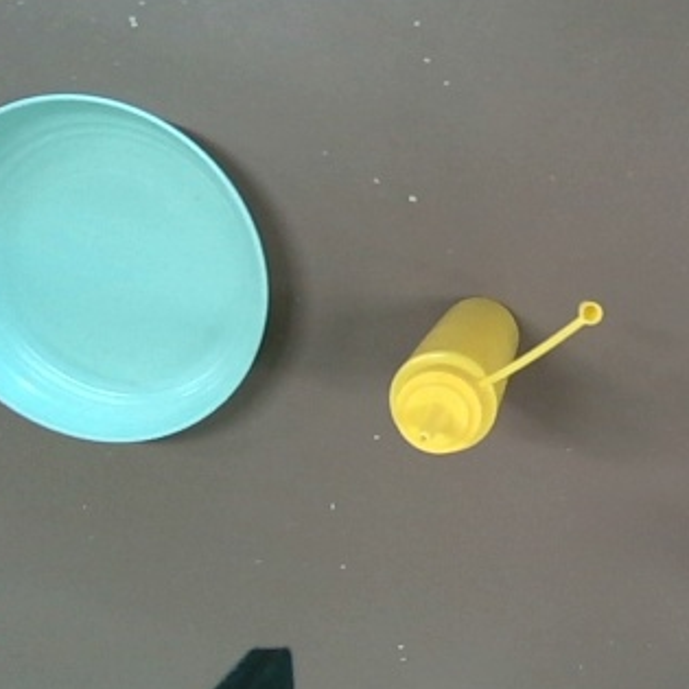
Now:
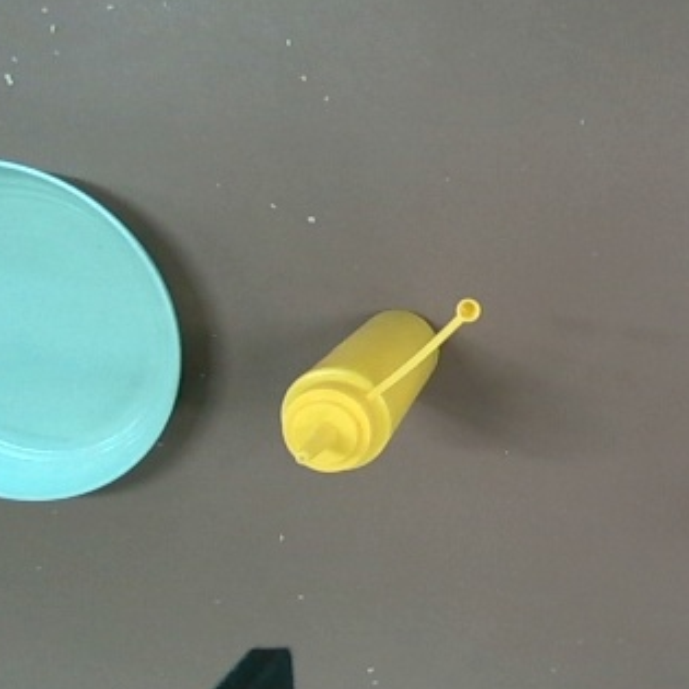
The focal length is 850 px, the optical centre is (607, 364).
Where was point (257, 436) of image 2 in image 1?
[324, 403]
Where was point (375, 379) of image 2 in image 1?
[487, 368]
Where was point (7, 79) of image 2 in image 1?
[131, 22]
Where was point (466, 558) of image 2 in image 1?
[513, 548]
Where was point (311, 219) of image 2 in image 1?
[412, 199]
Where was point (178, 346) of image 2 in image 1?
[265, 306]
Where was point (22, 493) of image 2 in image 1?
[85, 432]
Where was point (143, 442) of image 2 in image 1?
[213, 397]
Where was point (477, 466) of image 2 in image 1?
[538, 460]
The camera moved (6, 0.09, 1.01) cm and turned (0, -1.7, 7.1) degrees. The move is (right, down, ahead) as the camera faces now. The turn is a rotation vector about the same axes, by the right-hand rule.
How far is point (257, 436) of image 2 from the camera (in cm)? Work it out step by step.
In image 1: (324, 403)
Lens distortion: small
With the camera's turn undone = (324, 403) rotated by (0, 1.7, -7.1) degrees = (359, 435)
Disparity in x = 359 - 257 = 102 px
Pixels from centre = 359 - 607 = -248 px
Depth = (focal length * move right - pixels from centre * move ahead) / disparity = (850 * 6 - (-248) * 1.01) / 102 = (5100 - (-250.48)) / 102 = 5350.48 / 102 = 52.5 cm
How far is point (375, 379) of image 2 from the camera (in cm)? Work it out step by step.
In image 1: (487, 368)
Lens distortion: small
With the camera's turn undone = (487, 368) rotated by (0, 1.7, -7.1) degrees = (514, 381)
Disparity in x = 514 - 375 = 139 px
Pixels from centre = 514 - 607 = -93 px
Depth = (focal length * move right - pixels from centre * move ahead) / disparity = (850 * 6 - (-93) * 1.01) / 139 = (5100 - (-93.93)) / 139 = 5193.93 / 139 = 37.4 cm
